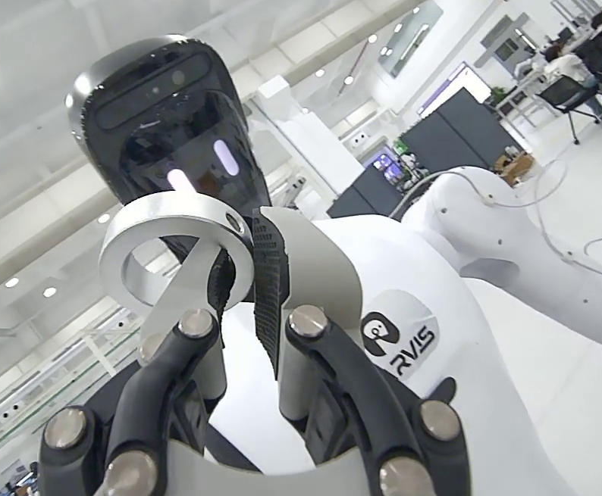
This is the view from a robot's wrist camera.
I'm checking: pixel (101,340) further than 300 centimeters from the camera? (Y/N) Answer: Y
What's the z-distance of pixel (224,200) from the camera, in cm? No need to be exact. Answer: 35 centimeters
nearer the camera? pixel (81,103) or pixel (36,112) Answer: Pixel (81,103)
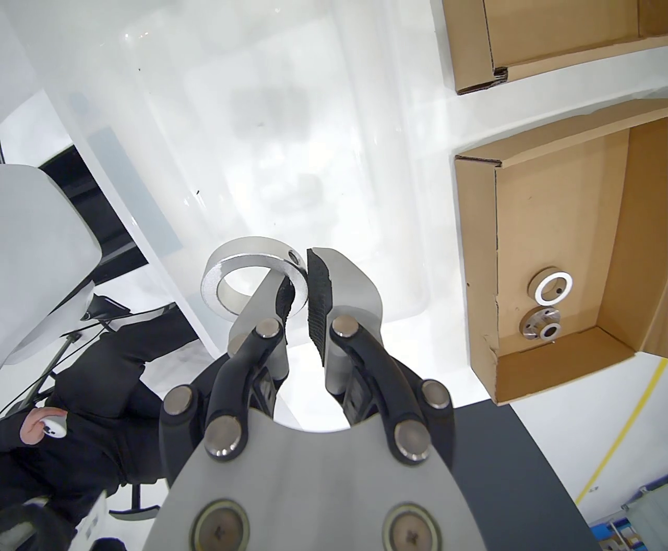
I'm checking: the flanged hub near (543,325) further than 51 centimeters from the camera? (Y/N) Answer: N
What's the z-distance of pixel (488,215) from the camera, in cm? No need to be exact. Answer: 21 centimeters
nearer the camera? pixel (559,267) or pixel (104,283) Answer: Pixel (559,267)
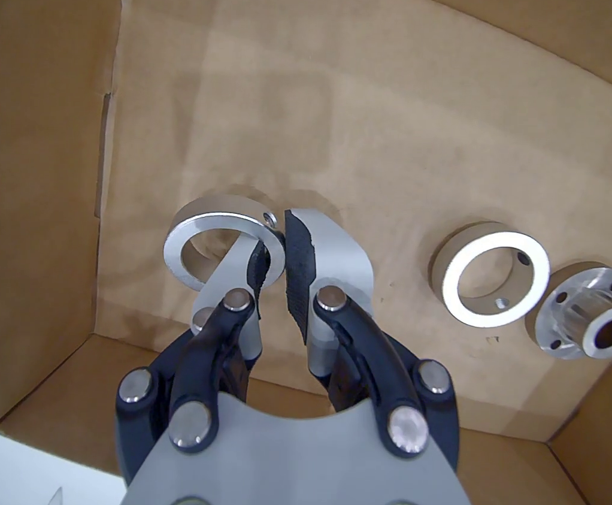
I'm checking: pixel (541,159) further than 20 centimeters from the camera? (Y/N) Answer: N
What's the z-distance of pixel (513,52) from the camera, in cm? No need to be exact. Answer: 11 centimeters
